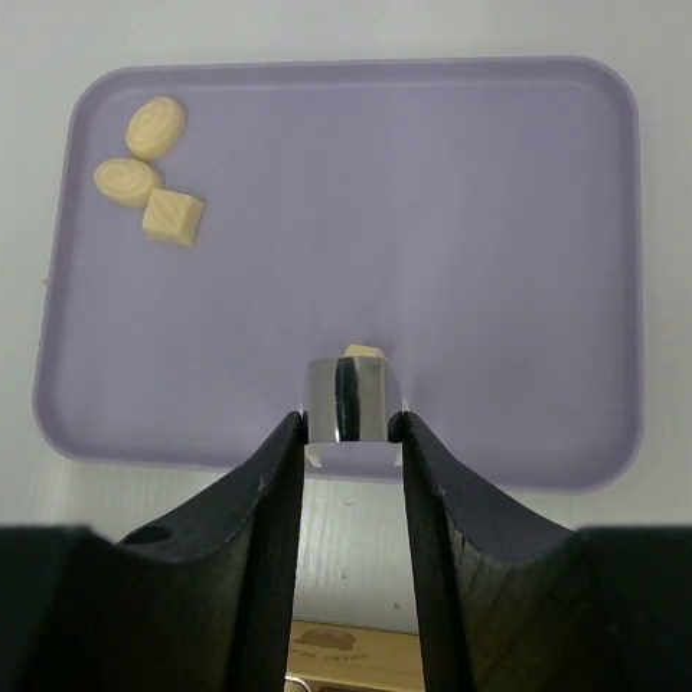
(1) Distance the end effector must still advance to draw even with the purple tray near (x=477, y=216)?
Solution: 16 cm.
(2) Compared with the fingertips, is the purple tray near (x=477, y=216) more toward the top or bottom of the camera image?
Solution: Top.
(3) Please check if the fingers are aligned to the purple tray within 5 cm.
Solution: No.
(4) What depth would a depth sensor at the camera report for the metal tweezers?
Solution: 13 cm.
